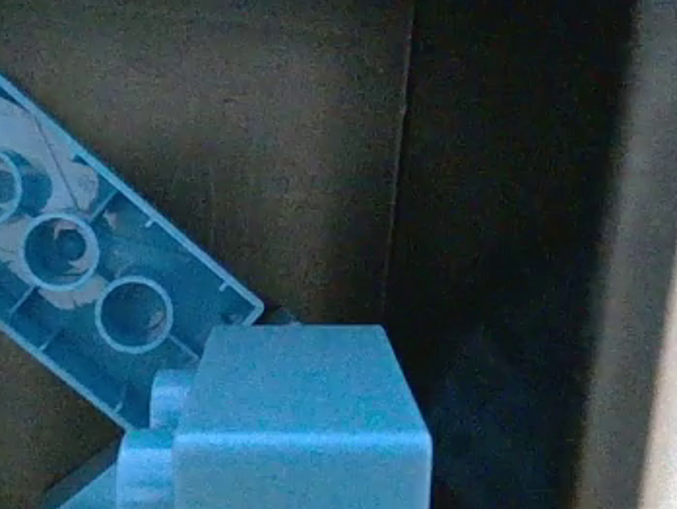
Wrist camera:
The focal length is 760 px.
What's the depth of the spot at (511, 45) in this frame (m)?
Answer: 0.110 meters
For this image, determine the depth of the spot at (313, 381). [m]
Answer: 0.066 meters
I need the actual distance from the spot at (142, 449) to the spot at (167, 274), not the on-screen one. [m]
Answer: 0.068 meters
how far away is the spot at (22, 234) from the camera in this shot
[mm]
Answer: 121 millimeters
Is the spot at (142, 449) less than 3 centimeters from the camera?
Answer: no
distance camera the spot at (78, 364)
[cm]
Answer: 12.4 centimeters
